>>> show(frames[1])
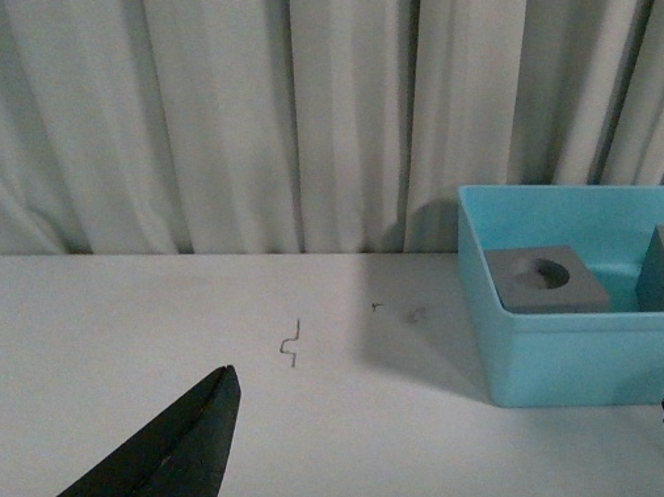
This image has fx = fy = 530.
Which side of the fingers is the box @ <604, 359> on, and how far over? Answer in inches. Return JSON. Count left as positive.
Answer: {"left_in": -6.1}
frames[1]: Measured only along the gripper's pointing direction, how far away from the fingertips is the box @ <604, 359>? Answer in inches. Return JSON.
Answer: {"answer_in": 9.2}
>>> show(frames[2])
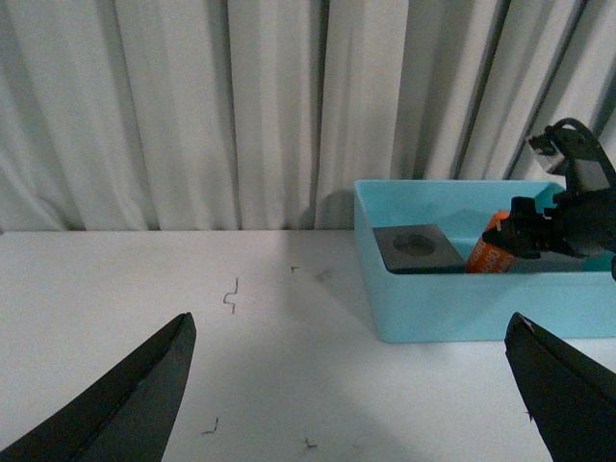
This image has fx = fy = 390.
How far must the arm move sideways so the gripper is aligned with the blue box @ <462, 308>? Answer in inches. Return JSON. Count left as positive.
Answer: {"left_in": -6.1}
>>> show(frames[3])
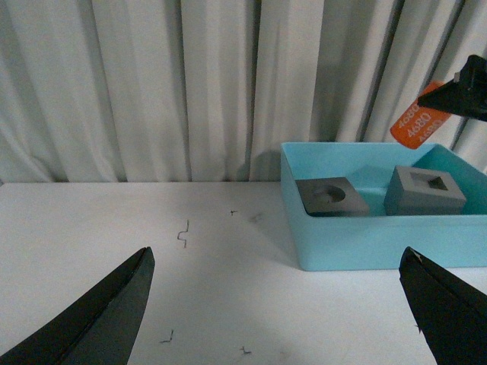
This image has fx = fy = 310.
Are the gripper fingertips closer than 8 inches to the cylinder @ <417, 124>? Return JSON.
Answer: {"answer": false}
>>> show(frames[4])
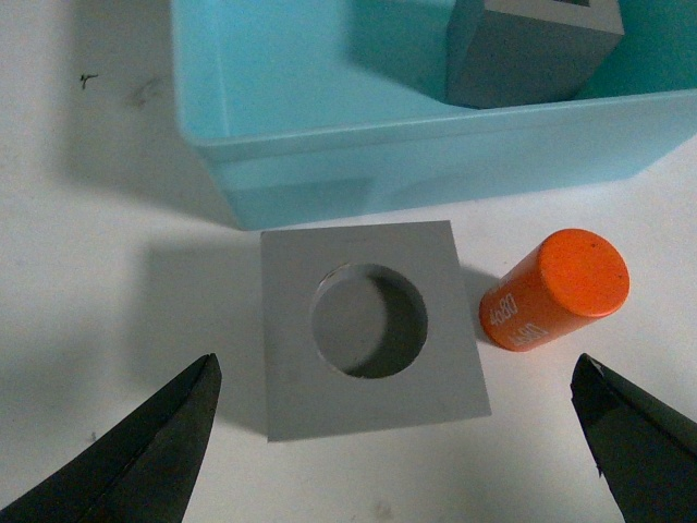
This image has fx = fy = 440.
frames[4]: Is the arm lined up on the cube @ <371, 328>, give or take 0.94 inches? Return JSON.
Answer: {"answer": false}
